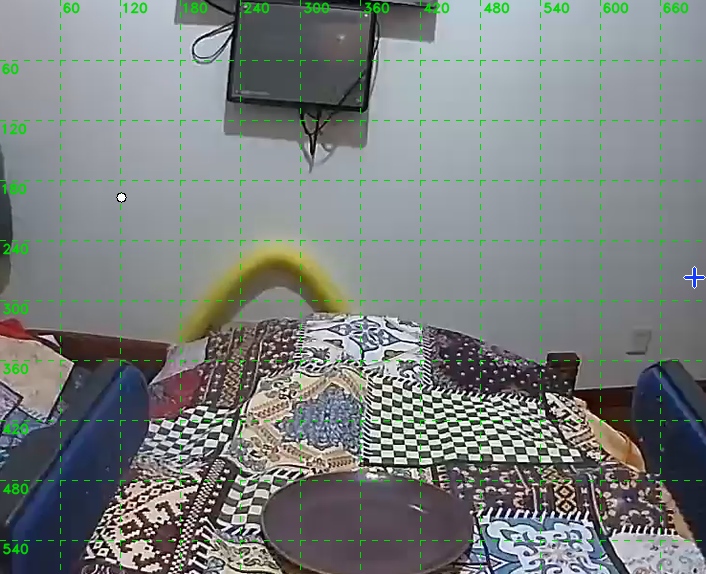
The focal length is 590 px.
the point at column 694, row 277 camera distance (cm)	187
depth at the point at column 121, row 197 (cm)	166
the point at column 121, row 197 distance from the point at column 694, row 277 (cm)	195
